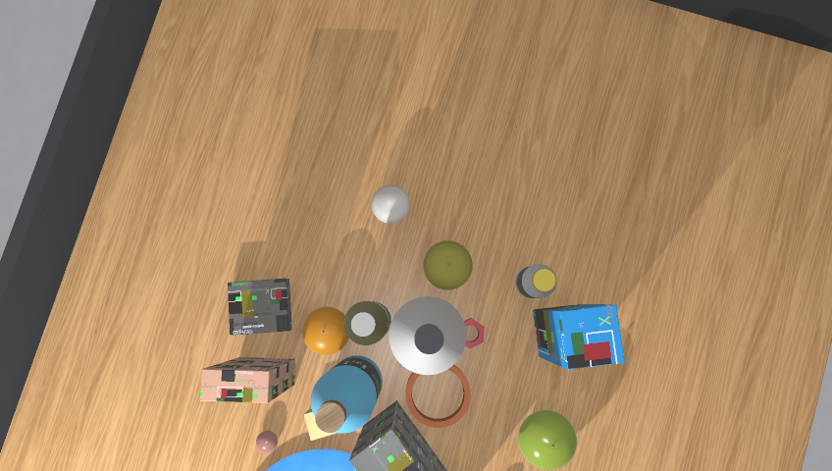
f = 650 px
[request] Distance of the ball at (390, 204) from the lens (centimeters)?
[reply] around 92.8cm
[request] Distance of the spot at (342, 450) from the lens (centimeters)?
[reply] around 94.8cm
[request] Distance of the bottle at (427, 336) from the lens (centimeters)?
[reply] around 65.8cm
